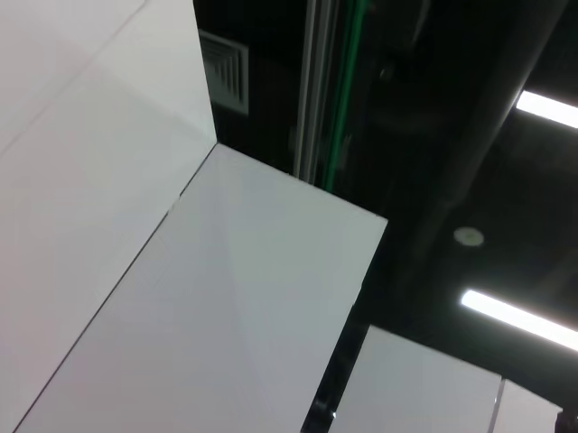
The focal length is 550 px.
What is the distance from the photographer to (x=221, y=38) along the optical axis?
3.00 meters

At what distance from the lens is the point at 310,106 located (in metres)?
2.68

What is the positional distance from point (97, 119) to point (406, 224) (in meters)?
3.05

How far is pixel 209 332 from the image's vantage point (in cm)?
94.4

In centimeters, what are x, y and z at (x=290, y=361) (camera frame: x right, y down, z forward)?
(1.3, 24.3, 94.2)

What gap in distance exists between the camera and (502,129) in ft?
8.80

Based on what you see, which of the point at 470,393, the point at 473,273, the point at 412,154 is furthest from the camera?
the point at 473,273

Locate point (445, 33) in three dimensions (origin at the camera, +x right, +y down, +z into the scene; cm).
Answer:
(68.1, -78.0, 232.3)

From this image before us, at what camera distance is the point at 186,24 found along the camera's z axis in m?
0.89

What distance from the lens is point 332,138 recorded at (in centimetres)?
292.7

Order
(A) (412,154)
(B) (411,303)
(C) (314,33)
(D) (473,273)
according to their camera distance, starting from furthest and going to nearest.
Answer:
(B) (411,303) > (D) (473,273) > (A) (412,154) > (C) (314,33)

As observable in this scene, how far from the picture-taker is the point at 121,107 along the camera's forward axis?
79.9 centimetres

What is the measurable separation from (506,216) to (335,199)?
2.36 m

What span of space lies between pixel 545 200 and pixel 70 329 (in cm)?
269.1

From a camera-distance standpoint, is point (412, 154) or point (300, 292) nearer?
point (300, 292)

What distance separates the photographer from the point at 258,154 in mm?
3622

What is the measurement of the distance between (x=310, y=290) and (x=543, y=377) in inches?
135.65

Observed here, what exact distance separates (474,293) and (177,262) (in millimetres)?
3336

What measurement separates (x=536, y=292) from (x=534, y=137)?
137.8 cm

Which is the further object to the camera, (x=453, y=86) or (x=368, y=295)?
(x=368, y=295)

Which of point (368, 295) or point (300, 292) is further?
point (368, 295)

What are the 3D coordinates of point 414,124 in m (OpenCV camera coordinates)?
(0.674, -0.485, 2.819)

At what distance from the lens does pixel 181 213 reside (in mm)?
1048
